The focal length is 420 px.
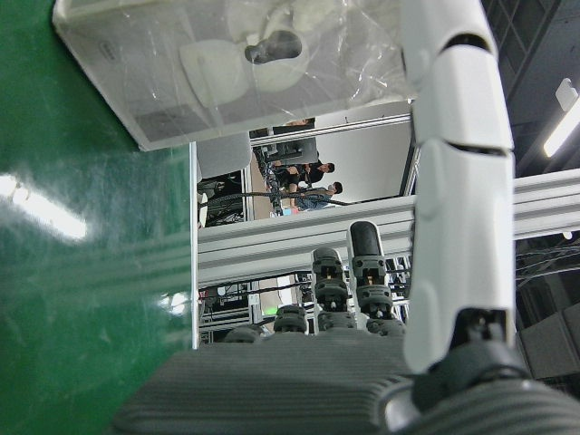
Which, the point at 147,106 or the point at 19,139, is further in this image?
the point at 147,106

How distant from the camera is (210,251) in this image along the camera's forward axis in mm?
472

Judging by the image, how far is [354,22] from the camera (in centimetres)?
17.6

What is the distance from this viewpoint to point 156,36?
179 mm

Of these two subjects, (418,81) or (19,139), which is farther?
(19,139)

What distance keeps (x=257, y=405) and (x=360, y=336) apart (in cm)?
3.4

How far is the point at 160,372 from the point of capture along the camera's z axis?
0.306 ft

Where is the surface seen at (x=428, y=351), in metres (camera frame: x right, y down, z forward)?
(0.022, 0.021, 0.068)

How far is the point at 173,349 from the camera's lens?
0.256 metres

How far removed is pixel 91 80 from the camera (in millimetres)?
197

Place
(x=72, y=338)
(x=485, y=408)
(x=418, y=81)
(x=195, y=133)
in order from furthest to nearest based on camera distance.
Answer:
(x=195, y=133) > (x=72, y=338) > (x=418, y=81) > (x=485, y=408)

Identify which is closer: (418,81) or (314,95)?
(418,81)

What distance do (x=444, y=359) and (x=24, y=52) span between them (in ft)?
0.536

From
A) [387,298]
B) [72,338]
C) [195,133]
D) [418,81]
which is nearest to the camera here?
[418,81]

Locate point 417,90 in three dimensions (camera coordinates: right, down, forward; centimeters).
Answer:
(2.5, -2.6, 8.3)

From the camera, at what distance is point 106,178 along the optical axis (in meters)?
0.199

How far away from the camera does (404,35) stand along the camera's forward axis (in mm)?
91

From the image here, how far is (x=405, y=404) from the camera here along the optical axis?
0.076 meters

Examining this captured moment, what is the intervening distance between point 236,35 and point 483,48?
127mm

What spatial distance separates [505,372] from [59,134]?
0.547ft

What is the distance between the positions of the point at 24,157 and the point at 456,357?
0.140 m

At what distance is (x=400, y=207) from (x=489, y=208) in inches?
16.01

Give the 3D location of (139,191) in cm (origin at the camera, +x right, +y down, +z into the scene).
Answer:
(-8.6, -1.6, 23.7)
